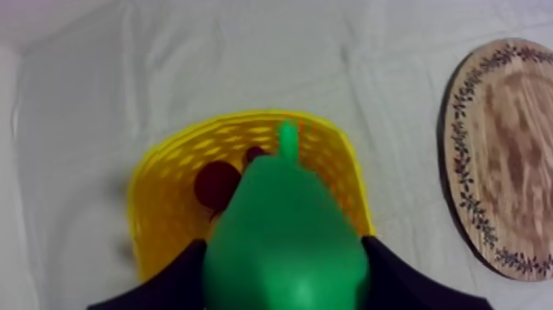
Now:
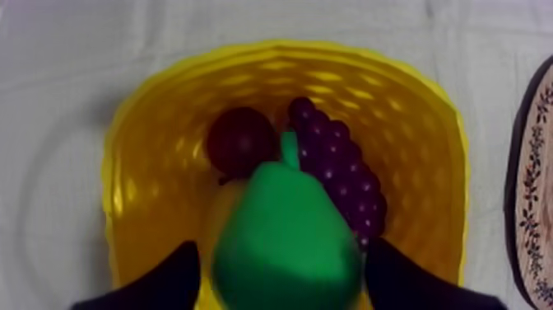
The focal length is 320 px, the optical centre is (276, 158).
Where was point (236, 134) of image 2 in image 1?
[213, 180]
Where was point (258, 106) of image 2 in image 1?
[225, 159]
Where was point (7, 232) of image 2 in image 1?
[49, 287]
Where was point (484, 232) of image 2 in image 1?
[429, 219]
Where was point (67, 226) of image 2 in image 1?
[100, 273]
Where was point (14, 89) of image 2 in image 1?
[42, 172]
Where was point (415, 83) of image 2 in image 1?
[312, 121]
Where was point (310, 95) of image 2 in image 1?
[257, 144]
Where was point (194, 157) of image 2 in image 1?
[188, 201]
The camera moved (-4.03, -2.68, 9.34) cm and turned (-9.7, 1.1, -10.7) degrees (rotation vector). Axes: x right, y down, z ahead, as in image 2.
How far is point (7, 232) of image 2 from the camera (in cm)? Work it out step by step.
In image 1: (49, 287)
Lens distortion: too large to triangulate
Depth ≈ 28.3 cm
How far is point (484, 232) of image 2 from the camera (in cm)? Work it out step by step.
In image 1: (429, 219)
Lens distortion: too large to triangulate
Depth ≈ 25.1 cm
